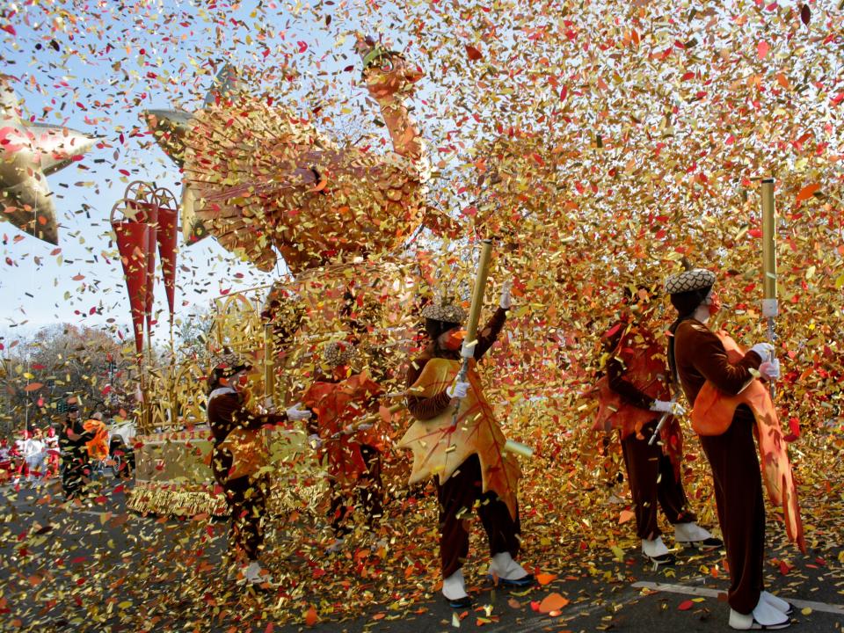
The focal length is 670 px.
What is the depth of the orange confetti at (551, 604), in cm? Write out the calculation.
Endpoints: (539, 604), (567, 604)
Real size ≈ 17.3 cm
Size in the image = 567 − 539 = 28 px
Distance = focal length × real size / size in the image = 670 × 17.3 / 28 = 414.0 cm
